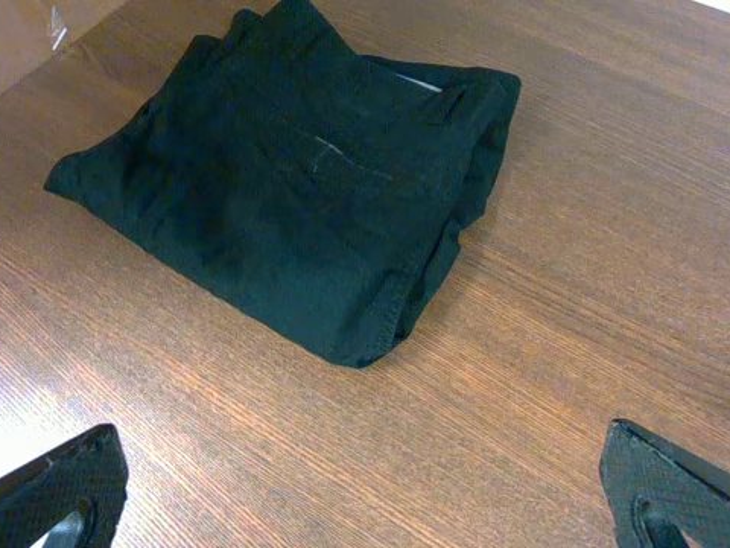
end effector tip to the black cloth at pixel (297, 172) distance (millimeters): 310
